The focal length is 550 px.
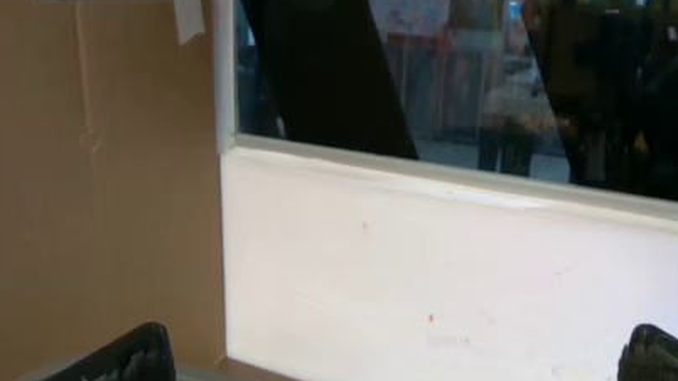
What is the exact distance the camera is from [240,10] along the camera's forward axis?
0.779 meters

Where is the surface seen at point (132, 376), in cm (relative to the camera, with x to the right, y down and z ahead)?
(-3.2, 2.9, 9.1)

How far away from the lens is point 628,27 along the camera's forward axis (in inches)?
22.91

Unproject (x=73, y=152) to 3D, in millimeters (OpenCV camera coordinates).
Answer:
(-276, -41, 599)

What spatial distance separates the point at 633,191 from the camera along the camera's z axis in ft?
2.074

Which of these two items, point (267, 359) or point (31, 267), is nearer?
point (31, 267)

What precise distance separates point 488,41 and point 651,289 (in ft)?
1.163

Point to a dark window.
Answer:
(609, 10)

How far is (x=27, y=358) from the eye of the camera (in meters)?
0.601

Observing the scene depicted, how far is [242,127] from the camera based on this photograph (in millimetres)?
839

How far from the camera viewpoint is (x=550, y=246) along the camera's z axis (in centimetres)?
65.2

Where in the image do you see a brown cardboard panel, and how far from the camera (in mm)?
(19, 160), 547 mm

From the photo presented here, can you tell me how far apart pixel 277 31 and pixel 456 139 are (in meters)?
0.293

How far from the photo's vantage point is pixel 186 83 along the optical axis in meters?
0.725

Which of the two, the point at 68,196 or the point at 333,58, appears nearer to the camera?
the point at 68,196

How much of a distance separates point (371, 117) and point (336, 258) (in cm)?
20.8

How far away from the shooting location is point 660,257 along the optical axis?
1.975 feet

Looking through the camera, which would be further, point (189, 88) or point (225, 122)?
point (225, 122)

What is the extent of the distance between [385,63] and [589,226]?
1.080ft
